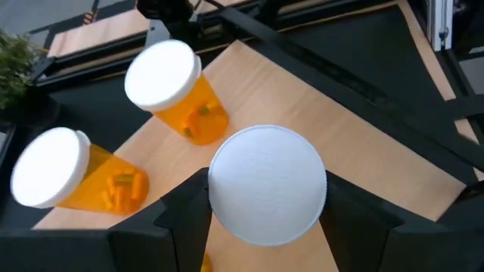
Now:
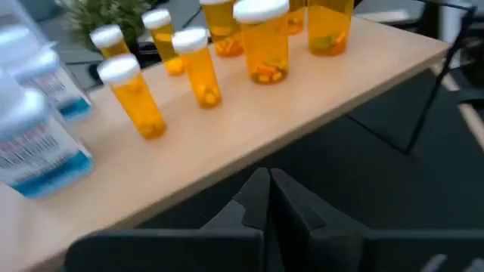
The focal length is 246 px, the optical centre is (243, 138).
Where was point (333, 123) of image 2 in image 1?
hidden
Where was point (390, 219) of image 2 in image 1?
out of view
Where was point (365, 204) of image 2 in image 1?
out of view
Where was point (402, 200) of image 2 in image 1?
out of view
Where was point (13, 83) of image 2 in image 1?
out of view
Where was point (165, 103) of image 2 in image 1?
out of view
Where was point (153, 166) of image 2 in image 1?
out of view
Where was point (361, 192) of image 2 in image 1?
out of view
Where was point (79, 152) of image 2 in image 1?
out of view
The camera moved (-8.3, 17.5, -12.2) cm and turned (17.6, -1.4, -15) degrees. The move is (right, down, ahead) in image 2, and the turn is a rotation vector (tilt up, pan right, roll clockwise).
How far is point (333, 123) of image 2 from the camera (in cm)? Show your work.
Match in image 1: hidden, so can't triangulate
Estimated depth ≈ 38.8 cm
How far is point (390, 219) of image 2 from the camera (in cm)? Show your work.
Match in image 1: out of view, so can't triangulate
Estimated depth ≈ 26.8 cm
